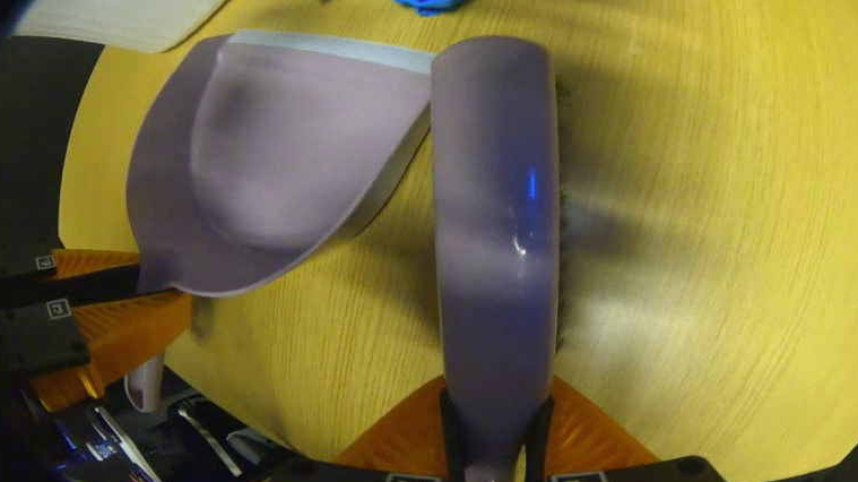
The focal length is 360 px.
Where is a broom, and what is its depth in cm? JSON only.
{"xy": [494, 216], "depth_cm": 9.7}
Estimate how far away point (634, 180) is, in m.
0.149
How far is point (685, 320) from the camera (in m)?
0.150
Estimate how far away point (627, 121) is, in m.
0.146
